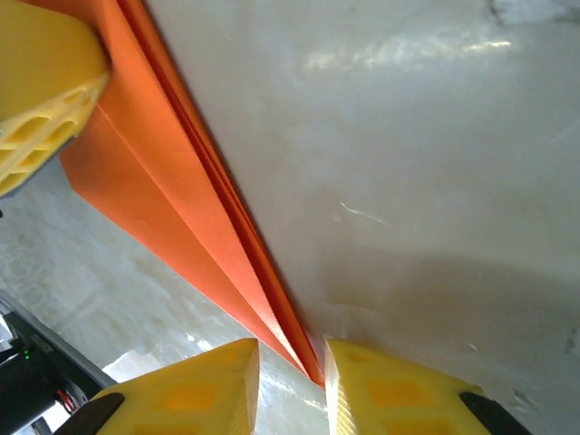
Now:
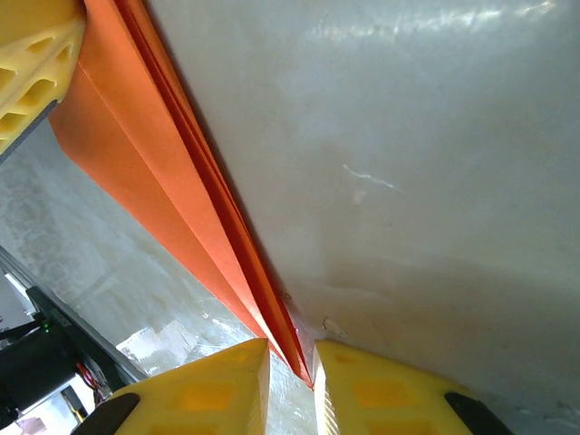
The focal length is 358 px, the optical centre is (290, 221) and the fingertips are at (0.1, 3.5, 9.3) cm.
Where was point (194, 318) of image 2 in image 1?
[194, 338]
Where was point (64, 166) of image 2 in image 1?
[68, 193]
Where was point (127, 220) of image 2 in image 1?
[132, 246]
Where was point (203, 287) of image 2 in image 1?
[213, 306]
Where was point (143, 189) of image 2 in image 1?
[158, 219]
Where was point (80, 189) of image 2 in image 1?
[83, 216]
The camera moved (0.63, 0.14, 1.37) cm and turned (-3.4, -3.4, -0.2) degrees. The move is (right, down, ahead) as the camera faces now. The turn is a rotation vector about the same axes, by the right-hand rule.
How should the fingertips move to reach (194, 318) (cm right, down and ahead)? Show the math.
Match in image 1: (194, 338)
Lens distortion: small
Without the rotation = (194, 338) rotated by (3.4, 3.4, 0.2) degrees = (218, 313)
Parallax in x = 218 - 194 = 24 px
Pixels from centre = 218 - 290 = -72 px
Depth = (focal length * move right - pixels from centre * move ahead) / parallax = (358 * 0.63 - (-72) * 1.37) / 24 = (225.54 - (-98.64)) / 24 = 324.18 / 24 = 13.5 cm
Right of the camera = (x - centre x) * depth / focal length = (194 - 290) * 13.5 / 358 = -3.6 cm
Down from the camera = (y - centre y) * depth / focal length = (318 - 221) * 13.5 / 358 = 3.7 cm
Offset = (right, down, depth) - fingertips = (-3.6, 3.7, 13.5) - (0.1, 3.5, 9.3) = (-3.7, 0.2, 4.2) cm
Between the fingers? no
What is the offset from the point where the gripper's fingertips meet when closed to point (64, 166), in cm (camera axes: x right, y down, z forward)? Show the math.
Match in image 1: (68, 193)
Lens distortion: small
Without the rotation = (68, 193) rotated by (3.4, 3.4, 0.2) degrees = (95, 172)
Parallax in x = 95 - 64 = 31 px
Pixels from centre = 95 - 290 = -195 px
Depth = (focal length * move right - pixels from centre * move ahead) / parallax = (358 * 0.63 - (-195) * 1.37) / 31 = (225.54 - (-267.15)) / 31 = 492.69 / 31 = 15.9 cm
Right of the camera = (x - centre x) * depth / focal length = (64 - 290) * 15.9 / 358 = -10.0 cm
Down from the camera = (y - centre y) * depth / focal length = (166 - 221) * 15.9 / 358 = -2.4 cm
Offset = (right, down, depth) - fingertips = (-10.0, -2.4, 15.9) - (0.1, 3.5, 9.3) = (-10.1, -5.9, 6.6) cm
Between the fingers? no
